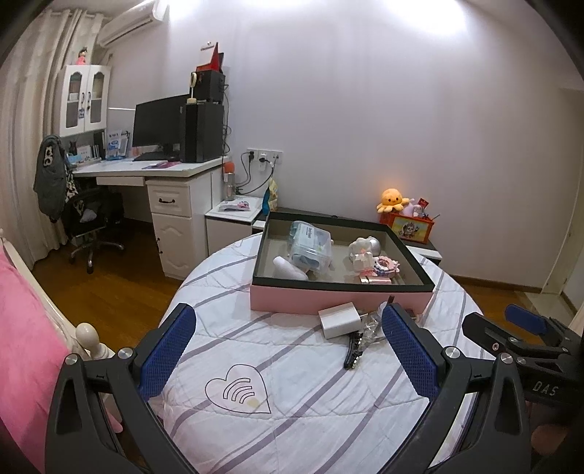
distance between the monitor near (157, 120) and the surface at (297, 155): 1056 millimeters.
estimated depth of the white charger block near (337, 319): 271 millimeters.
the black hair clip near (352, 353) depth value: 240 millimeters.
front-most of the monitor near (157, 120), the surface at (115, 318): The surface at (115, 318).
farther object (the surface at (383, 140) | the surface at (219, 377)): The surface at (383, 140).
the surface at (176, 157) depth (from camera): 1249 millimeters.
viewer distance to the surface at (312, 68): 1118 millimeters.
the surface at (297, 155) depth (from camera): 1399 millimeters.
